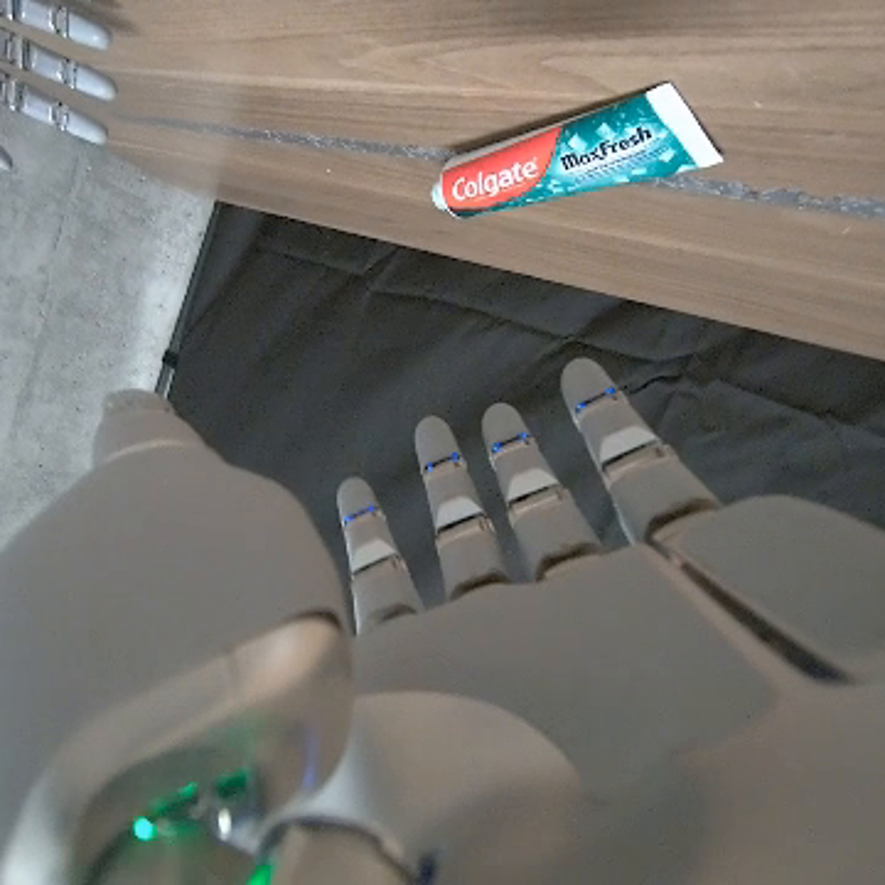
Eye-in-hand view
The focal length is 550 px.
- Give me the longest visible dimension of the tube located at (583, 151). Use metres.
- 0.160 m
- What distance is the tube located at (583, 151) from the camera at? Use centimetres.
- 28.5 cm
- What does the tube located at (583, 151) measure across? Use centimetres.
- 4.0 cm
